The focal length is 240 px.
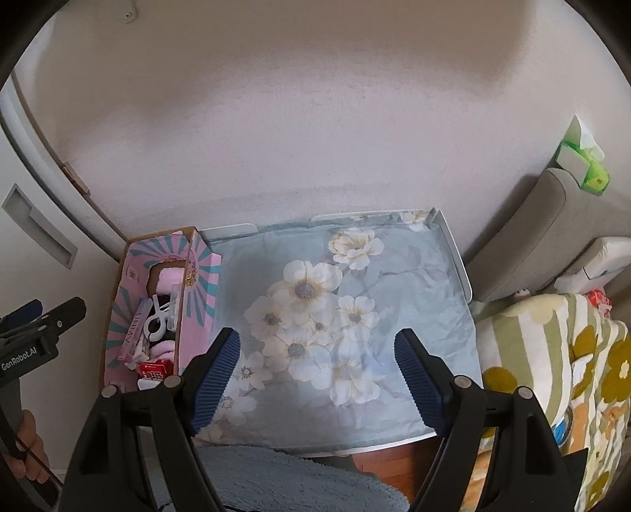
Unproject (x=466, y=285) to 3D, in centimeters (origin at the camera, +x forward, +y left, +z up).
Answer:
(37.9, -28.0, -3.8)

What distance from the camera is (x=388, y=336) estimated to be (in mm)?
365

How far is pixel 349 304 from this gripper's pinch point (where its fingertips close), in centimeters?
28.0

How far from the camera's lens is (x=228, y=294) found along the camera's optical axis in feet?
1.377

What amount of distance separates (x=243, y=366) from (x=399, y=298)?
290 millimetres

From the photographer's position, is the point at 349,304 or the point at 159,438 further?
the point at 349,304

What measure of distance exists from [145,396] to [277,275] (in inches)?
14.64

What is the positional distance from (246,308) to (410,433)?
13.59 inches

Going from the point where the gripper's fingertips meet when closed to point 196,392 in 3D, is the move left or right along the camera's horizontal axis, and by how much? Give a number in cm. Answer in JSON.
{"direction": "left", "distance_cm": 4.1}

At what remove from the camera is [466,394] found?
62 millimetres

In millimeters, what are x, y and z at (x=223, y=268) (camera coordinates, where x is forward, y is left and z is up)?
(443, 173, -6)

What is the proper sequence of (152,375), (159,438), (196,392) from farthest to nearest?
(152,375)
(196,392)
(159,438)

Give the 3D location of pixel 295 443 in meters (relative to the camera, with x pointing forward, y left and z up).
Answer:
(0.298, 0.028, -0.274)

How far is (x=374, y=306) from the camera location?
15.73 inches

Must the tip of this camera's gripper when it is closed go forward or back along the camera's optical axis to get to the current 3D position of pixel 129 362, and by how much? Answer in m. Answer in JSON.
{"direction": "forward", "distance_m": 0.176}

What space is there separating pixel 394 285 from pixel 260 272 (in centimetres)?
24.3

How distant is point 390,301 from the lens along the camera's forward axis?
40.3 cm

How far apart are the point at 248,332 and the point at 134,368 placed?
229 mm

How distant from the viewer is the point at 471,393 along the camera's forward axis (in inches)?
2.40

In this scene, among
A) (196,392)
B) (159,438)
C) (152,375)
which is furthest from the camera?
(152,375)

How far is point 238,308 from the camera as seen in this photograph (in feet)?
1.340

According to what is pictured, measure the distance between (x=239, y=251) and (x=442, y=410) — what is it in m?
0.443

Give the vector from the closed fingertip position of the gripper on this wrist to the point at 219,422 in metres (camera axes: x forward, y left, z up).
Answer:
(0.174, 0.150, -0.213)

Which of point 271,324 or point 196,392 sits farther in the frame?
point 271,324

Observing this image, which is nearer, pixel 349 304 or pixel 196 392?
pixel 196 392

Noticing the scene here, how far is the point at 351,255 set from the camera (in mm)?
439

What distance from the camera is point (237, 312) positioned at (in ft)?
1.329
